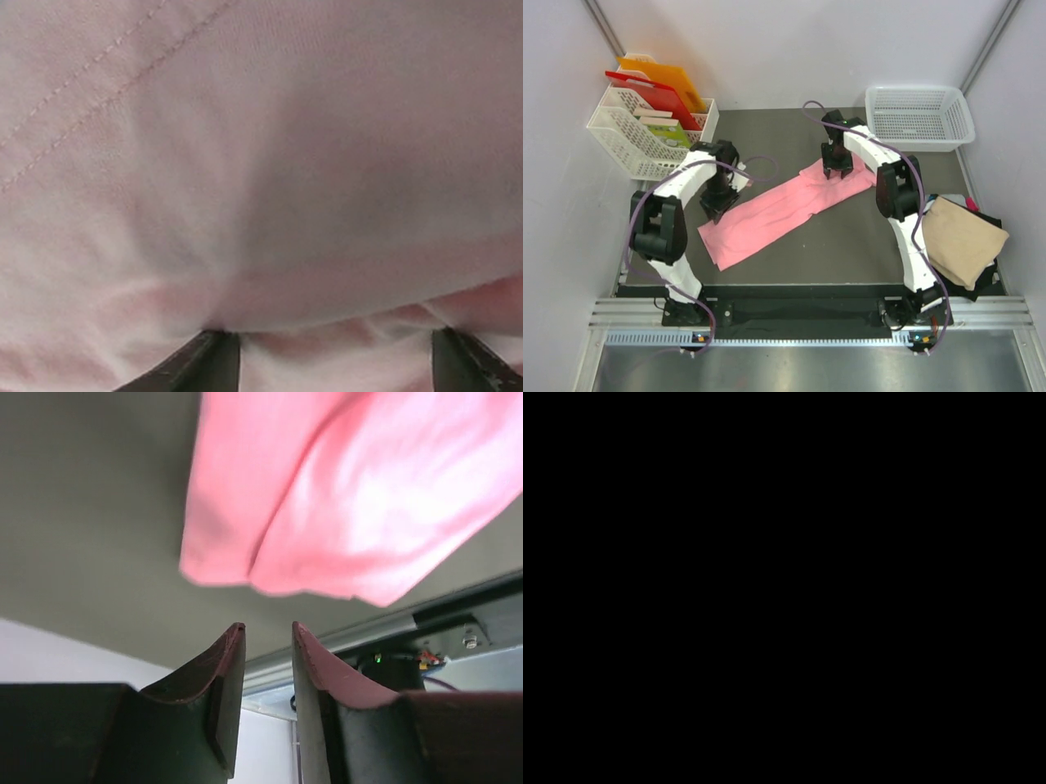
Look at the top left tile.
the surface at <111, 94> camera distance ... 11.8 centimetres.
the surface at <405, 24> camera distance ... 10.2 centimetres.
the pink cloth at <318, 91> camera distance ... 11.0 centimetres.
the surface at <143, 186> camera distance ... 12.4 centimetres.
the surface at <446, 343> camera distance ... 12.4 centimetres.
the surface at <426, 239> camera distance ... 11.7 centimetres.
